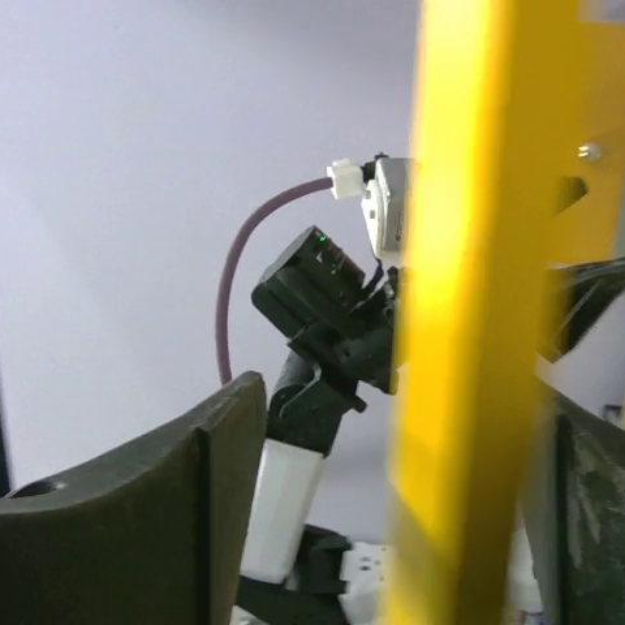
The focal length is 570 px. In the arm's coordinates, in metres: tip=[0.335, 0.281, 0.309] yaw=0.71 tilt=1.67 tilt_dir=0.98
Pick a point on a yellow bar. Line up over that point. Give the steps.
Yellow bar: pixel (503, 46)
Spot straight below the gripper: right of the picture
Error right in the picture: about 0.037 m, ignoring height (the point only appears left of the landing spot because of the viewpoint)
Error up in the picture: about -0.075 m
Picture right, in the arm's axes = (cos(yaw), sin(yaw)) = (cos(0.71), sin(0.71)) = (0.758, 0.652)
Picture up, in the arm's axes = (-sin(yaw), cos(yaw)) = (-0.652, 0.758)
Move = error right * picture right + error up * picture up = 0.037 * (0.758, 0.652) + (-0.075) * (-0.652, 0.758) = (0.077, -0.033) m
New position = tip + move = (0.335, 0.281) + (0.077, -0.033) = (0.412, 0.248) m
Length of the move = sqrt(0.077^2 + (-0.033)^2) = 0.084 m
Lined up already (within 0.02 m)? 0.084 >= 0.02, so no
